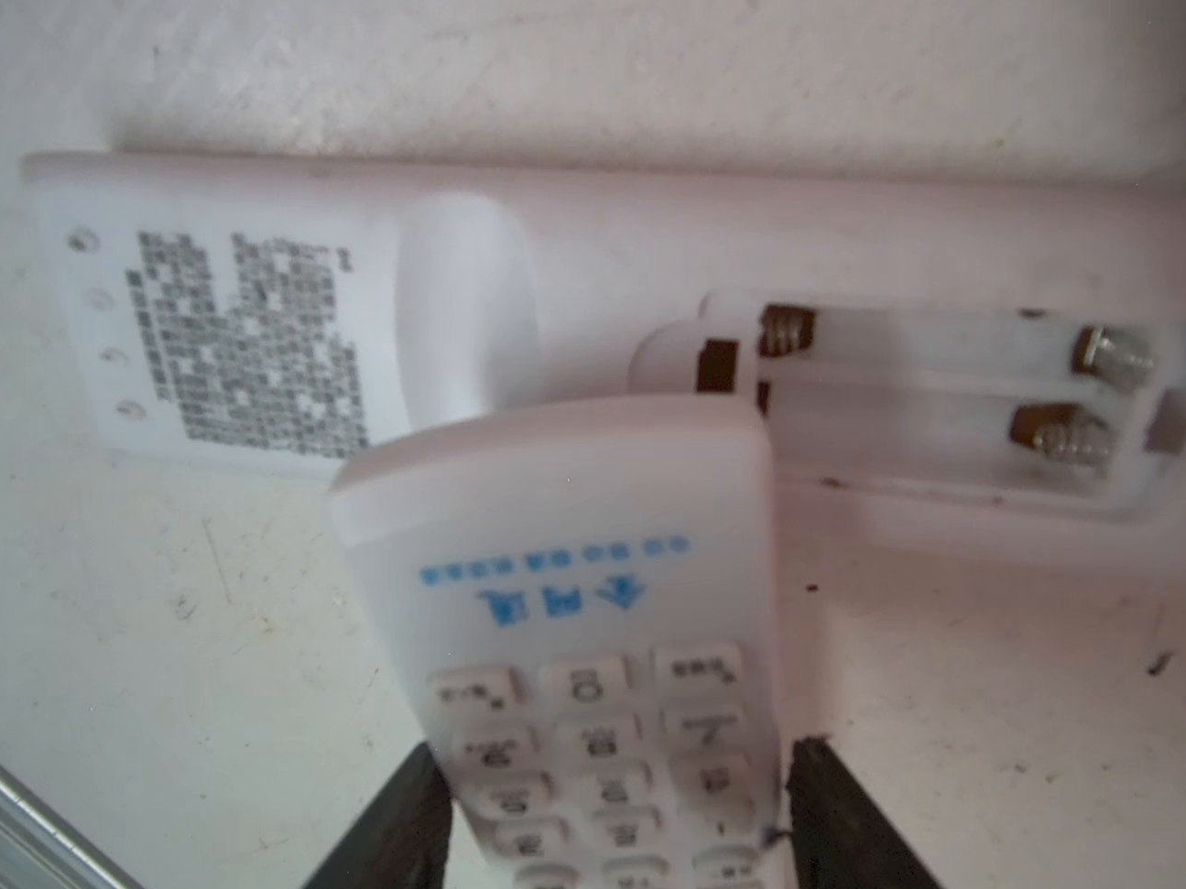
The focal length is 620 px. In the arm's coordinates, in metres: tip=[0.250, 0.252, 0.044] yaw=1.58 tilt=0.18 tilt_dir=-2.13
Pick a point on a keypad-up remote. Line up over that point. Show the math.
Keypad-up remote: at (563, 559)
Going straight down, the gripper lands at: (613, 775)
Gap right in the image ≈ -0.004 m
Gap up in the image ≈ 0.043 m
Image right, in the arm's axes = (cos(yaw), sin(yaw)) = (cos(1.58), sin(1.58)) = (-0.009, 1.000)
Image up, in the arm's axes = (-sin(yaw), cos(yaw)) = (-1.000, -0.009)
Move = gap right × image right + gap up × image up = -0.004 × (-0.009, 1.000) + 0.043 × (-1.000, -0.009) = (-0.043, -0.004) m
Target = tip + move = (0.250, 0.252) + (-0.043, -0.004) = (0.207, 0.248) m
Distance to move = √((-0.043)² + (-0.004)²) = 0.043 m
Lined up before moving (within 0.02 m)? 0.043 ≥ 0.02, so no
